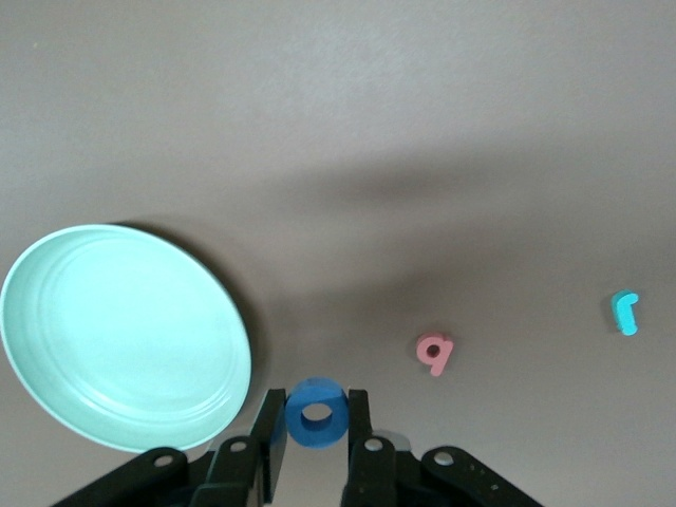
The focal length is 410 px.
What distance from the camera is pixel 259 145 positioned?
0.279 m

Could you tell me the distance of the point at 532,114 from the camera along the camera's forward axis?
0.847 feet

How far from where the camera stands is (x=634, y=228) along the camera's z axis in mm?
275

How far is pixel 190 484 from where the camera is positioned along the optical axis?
0.108 metres

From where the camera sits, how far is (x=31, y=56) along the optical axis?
27.3cm

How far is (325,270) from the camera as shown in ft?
0.997

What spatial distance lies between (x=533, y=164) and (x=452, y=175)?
0.053 meters

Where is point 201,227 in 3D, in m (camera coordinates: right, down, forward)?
(-0.103, -0.023, 0.301)

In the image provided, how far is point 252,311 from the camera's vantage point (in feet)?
1.049

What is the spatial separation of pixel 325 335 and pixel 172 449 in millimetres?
211

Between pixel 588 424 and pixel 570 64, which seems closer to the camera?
pixel 570 64

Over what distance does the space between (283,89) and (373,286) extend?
15.0 centimetres

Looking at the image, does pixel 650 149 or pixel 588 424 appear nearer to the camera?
pixel 650 149

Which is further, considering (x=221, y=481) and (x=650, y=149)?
(x=650, y=149)

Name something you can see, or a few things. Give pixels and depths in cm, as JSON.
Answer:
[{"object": "green plate", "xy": [121, 338], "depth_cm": 33.3}]

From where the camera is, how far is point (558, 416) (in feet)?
1.070

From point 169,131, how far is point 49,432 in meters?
0.310

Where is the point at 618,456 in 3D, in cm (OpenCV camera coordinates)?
(22.8, 16.3, 33.3)
